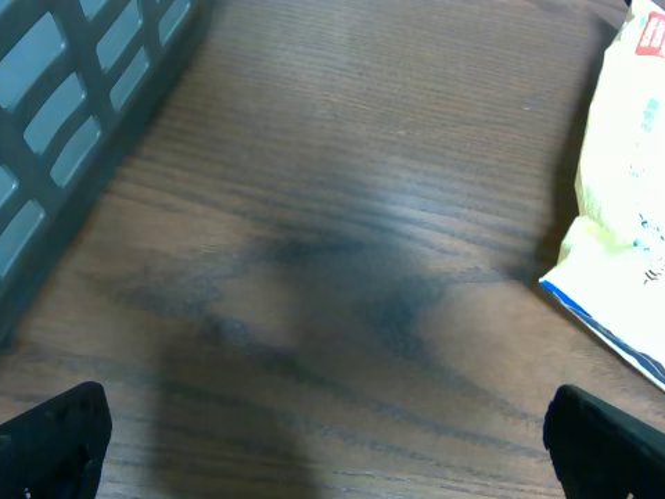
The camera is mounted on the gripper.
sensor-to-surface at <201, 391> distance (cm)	17.5
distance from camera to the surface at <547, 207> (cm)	23.2
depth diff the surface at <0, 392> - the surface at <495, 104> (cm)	-8.7
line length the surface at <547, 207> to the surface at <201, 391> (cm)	18.8
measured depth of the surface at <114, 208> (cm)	19.5
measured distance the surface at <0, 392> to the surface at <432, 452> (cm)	16.7
